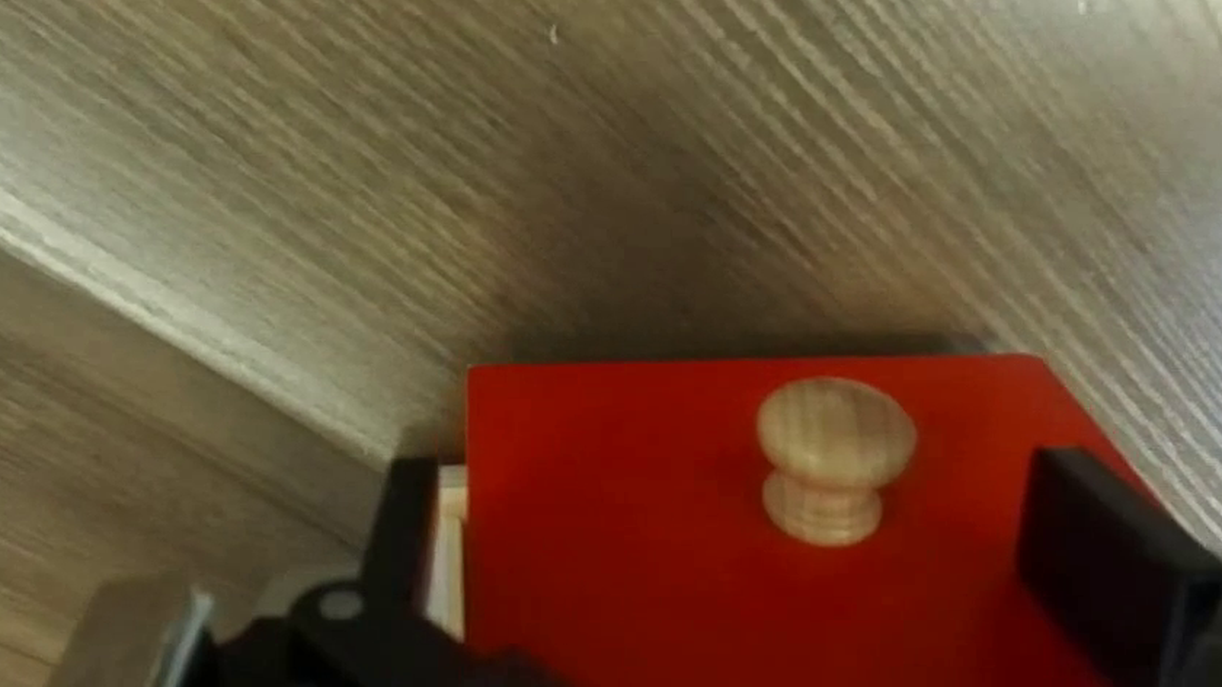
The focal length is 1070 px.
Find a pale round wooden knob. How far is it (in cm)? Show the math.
Pixel: (834, 449)
Endpoints: (836, 377), (836, 546)
Span in the image = 546 - 377 = 169 px
Actual span: about 2.8 cm
Depth = focal length * actual span / span in the image = 1070 * 2.8 / 169 = 17.7 cm
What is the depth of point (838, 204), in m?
0.205
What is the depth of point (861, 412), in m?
0.172
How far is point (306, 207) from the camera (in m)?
0.201
